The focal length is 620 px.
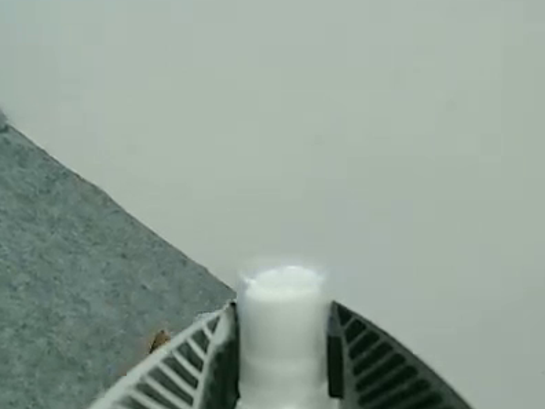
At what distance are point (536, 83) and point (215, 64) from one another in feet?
0.787

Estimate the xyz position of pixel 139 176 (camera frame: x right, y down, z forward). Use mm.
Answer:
(-109, -22, 527)

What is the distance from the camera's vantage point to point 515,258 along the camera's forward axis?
523mm

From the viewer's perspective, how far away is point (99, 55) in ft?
1.596

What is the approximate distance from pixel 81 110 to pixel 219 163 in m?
0.113

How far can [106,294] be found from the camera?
0.411 m

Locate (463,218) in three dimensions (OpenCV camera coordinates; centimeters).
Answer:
(15.9, 1.1, 50.9)

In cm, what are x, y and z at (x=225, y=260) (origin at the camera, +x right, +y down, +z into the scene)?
(-4.2, 5.0, 55.5)

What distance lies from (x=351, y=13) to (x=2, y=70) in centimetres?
26.9

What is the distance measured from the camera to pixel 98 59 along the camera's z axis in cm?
48.8

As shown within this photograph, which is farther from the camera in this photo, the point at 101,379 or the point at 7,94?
the point at 7,94

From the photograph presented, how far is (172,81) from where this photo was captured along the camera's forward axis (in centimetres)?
48.5

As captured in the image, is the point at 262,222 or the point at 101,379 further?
the point at 262,222

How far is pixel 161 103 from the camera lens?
49.5 centimetres

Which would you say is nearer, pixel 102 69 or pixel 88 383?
pixel 88 383

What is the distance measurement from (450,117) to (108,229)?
0.880 ft

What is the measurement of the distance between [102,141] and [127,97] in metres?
0.044

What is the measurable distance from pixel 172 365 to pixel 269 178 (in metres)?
0.399

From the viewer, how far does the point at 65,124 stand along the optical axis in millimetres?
514

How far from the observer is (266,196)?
1.691 feet

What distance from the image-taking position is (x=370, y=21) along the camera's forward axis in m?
0.450
